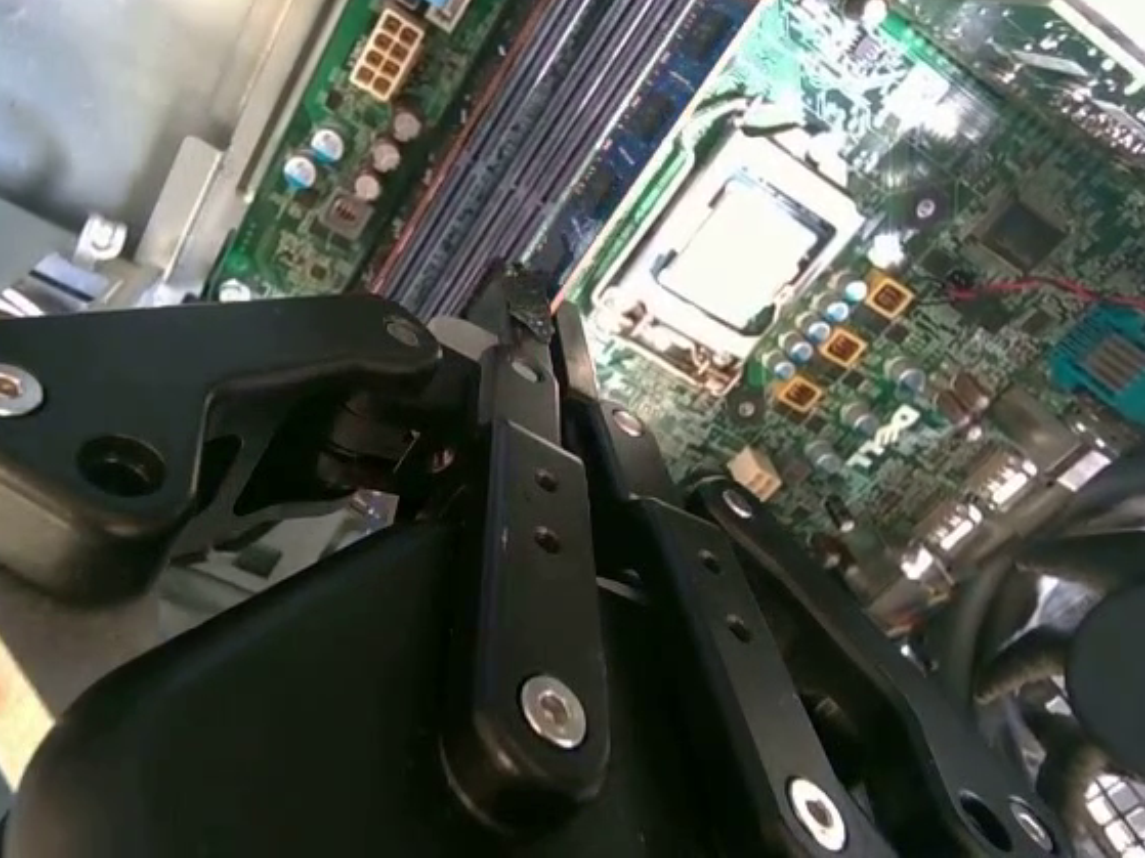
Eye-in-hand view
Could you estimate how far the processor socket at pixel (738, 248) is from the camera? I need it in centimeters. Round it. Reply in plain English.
From the viewpoint of this photo, the processor socket at pixel (738, 248) is 22 centimeters away.
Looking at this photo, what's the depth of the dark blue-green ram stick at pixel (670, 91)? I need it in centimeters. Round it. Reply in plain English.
From the viewpoint of this photo, the dark blue-green ram stick at pixel (670, 91) is 20 centimeters away.
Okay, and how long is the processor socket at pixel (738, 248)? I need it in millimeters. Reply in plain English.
The span of the processor socket at pixel (738, 248) along its longest direction is 67 millimeters.
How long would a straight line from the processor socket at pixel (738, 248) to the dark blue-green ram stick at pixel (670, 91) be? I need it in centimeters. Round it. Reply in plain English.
Straight-line distance, the processor socket at pixel (738, 248) to the dark blue-green ram stick at pixel (670, 91): 5 centimeters.
